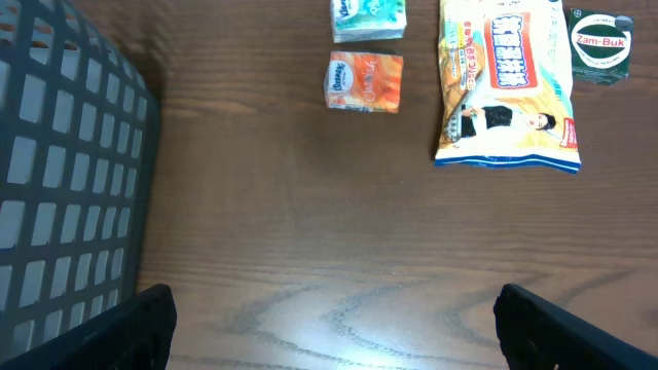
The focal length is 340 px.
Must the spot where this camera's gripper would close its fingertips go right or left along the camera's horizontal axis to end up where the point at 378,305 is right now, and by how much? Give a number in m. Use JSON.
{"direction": "right", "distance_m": 0.047}

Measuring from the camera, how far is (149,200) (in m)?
0.348

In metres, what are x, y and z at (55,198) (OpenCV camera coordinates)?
(-0.174, 0.008, 0.208)

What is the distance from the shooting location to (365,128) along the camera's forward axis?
1.136 feet

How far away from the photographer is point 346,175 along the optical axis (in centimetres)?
34.2

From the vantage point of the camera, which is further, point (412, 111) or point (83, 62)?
point (412, 111)

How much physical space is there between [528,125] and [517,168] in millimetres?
53

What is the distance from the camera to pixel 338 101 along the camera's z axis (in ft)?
1.069

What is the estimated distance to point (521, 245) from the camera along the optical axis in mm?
326

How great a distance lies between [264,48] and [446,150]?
0.220m

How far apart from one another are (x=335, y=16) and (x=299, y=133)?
0.121 metres

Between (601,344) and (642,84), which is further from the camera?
(642,84)

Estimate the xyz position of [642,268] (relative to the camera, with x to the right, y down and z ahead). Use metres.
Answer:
(0.298, 0.080, 0.318)

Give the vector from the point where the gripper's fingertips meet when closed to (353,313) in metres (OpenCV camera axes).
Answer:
(0.022, 0.092, 0.231)

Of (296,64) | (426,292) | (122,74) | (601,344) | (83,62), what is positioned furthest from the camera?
(296,64)

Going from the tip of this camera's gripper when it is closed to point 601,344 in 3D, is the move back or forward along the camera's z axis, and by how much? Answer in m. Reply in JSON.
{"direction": "back", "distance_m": 0.034}

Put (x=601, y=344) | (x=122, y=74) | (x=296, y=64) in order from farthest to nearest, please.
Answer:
(x=296, y=64) → (x=122, y=74) → (x=601, y=344)

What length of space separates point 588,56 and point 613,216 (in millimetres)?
158

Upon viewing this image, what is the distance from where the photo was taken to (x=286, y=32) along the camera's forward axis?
0.362 metres

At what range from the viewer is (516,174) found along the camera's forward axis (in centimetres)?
33.4

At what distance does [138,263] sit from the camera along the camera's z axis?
34.0cm

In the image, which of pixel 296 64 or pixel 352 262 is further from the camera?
pixel 296 64

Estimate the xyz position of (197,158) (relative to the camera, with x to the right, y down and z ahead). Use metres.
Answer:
(-0.141, -0.028, 0.351)

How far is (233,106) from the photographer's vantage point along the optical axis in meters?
0.356

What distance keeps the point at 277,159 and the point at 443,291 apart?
21.2 cm

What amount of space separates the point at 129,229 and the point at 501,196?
0.357 m

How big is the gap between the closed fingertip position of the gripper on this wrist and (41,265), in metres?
0.207
